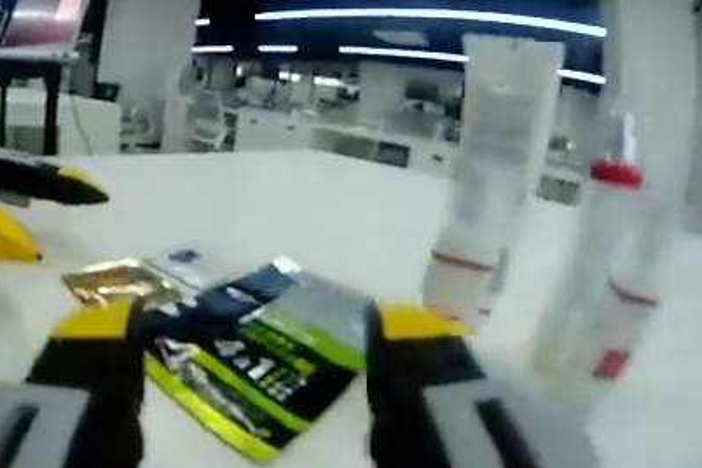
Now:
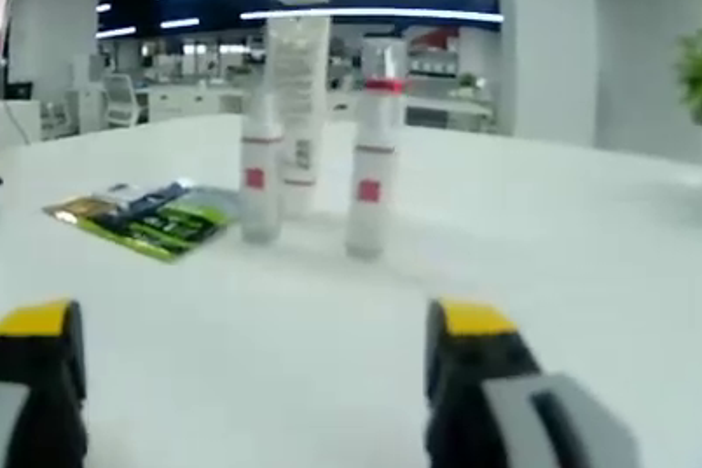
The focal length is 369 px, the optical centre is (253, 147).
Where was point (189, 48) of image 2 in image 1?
[284, 74]
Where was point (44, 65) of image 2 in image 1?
[134, 70]
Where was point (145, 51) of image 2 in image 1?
[240, 72]
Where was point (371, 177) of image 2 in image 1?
[620, 342]
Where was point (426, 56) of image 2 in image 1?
hidden
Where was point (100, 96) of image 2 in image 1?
[187, 110]
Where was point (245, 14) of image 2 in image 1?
[344, 48]
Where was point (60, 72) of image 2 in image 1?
[149, 79]
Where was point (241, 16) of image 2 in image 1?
[340, 49]
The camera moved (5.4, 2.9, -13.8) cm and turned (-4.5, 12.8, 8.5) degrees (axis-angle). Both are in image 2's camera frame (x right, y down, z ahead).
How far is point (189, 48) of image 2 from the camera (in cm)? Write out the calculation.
Same point in image 1: (284, 74)
Lens distortion: small
Without the rotation = (284, 74) rotated by (4.5, -12.8, -8.5) degrees = (187, 45)
Shift in y = 45 - 48 = -3 px, too small to triangulate
Depth by eye ≈ 512.4 cm
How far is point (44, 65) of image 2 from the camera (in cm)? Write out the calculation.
Same point in image 1: (134, 70)
Lens distortion: too large to triangulate
Depth by eye ≈ 404.4 cm
